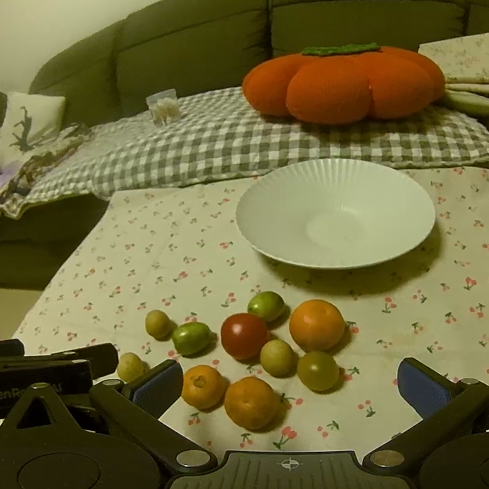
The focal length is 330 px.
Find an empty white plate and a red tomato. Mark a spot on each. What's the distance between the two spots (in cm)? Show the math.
Empty white plate: pixel (335, 184), depth ≈ 40.0 cm
Red tomato: pixel (243, 340), depth ≈ 24.8 cm
Difference in the image plane ≈ 19.0 cm
Depth difference = 40.0 − 24.8 = 15.2 cm
Straight-line distance = √(difference in the image plane² + depth difference²) = √(19.0² + 15.2²) = 24.3 cm
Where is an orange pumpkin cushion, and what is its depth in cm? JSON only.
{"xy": [344, 83], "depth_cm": 40.8}
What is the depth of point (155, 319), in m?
0.286
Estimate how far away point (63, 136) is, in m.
0.816
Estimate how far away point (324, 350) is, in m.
0.258
